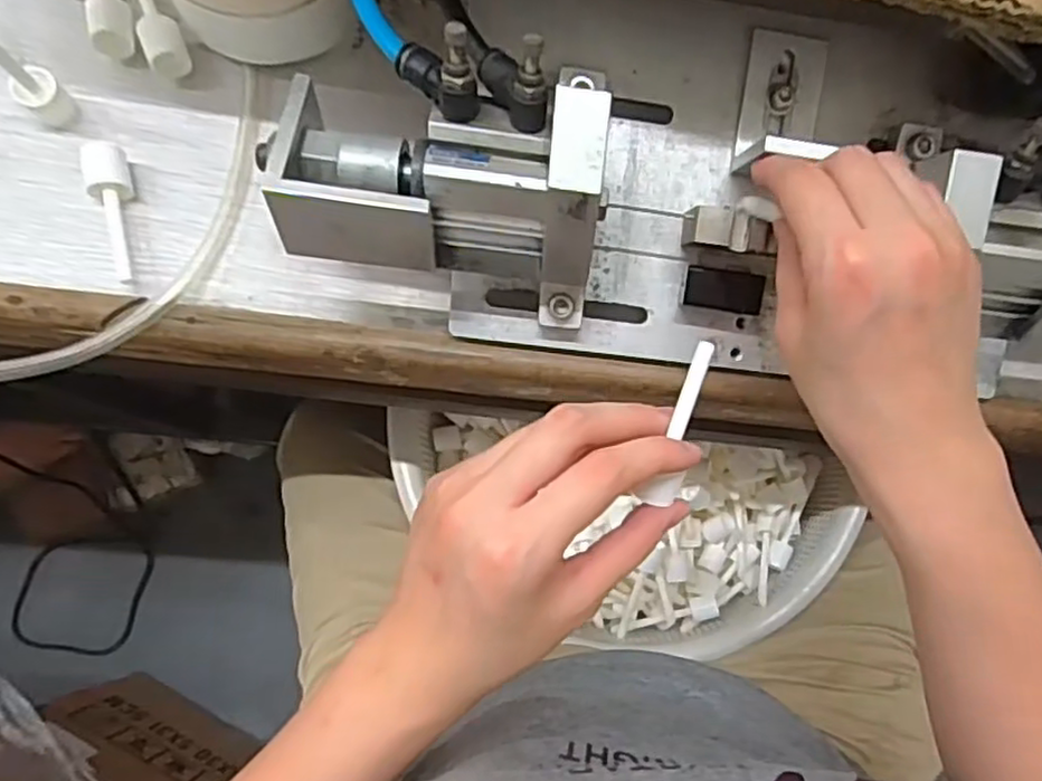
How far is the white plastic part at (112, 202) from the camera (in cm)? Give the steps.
Endpoints: (97, 140), (133, 286)
Real span ≈ 7.0 cm
Apparent span = sqrt((133 - 97)^2 + (286 - 140)^2) = 150 px
Focal length ≈ 750 px
Distance from the camera = focal length * real span / apparent span = 750 * 7.0 / 150 = 35.0 cm
